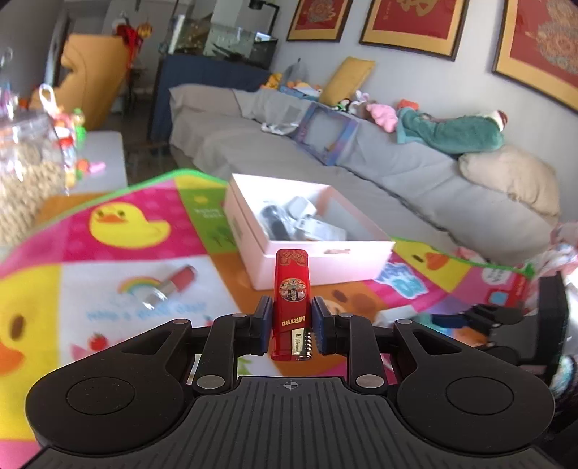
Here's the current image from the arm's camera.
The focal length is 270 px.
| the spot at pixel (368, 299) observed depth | 354 millimetres |
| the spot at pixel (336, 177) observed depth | 1068 millimetres |
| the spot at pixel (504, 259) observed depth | 752 millimetres |
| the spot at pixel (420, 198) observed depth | 1019 millimetres |
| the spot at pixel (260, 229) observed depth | 300 millimetres |
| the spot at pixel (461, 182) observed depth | 873 millimetres |
